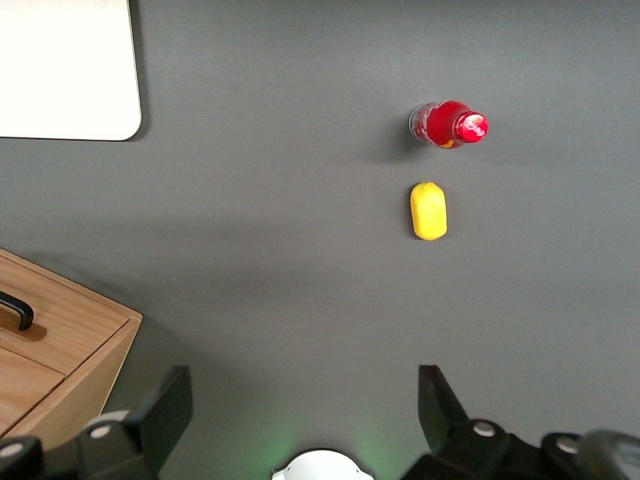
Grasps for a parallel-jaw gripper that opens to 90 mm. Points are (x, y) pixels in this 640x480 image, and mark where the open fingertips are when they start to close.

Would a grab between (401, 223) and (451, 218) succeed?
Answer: Yes

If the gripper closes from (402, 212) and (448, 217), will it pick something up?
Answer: Yes

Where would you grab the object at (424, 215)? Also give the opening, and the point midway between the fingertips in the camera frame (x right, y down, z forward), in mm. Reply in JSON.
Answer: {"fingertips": [[402, 211], [447, 206]], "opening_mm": 63, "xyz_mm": [141, -44, 540]}

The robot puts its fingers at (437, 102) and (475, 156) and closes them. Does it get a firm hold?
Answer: Yes

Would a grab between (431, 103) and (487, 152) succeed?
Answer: Yes

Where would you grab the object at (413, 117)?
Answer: [[443, 97], [472, 156]]

